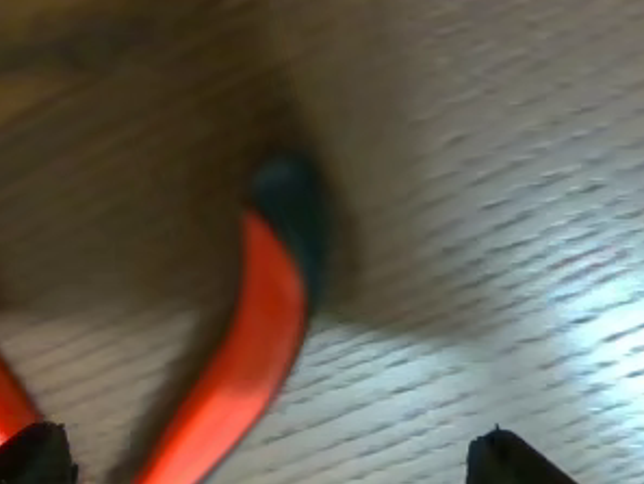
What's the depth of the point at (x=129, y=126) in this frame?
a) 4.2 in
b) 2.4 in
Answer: a) 4.2 in
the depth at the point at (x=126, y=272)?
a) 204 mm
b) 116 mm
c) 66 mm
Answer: b) 116 mm
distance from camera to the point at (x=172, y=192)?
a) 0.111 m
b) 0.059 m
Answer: a) 0.111 m
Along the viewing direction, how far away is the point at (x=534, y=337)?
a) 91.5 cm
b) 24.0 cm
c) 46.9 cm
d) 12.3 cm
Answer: d) 12.3 cm
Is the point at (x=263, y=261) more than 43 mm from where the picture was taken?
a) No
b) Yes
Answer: b) Yes
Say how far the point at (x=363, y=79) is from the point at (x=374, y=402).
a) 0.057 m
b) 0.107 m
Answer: a) 0.057 m
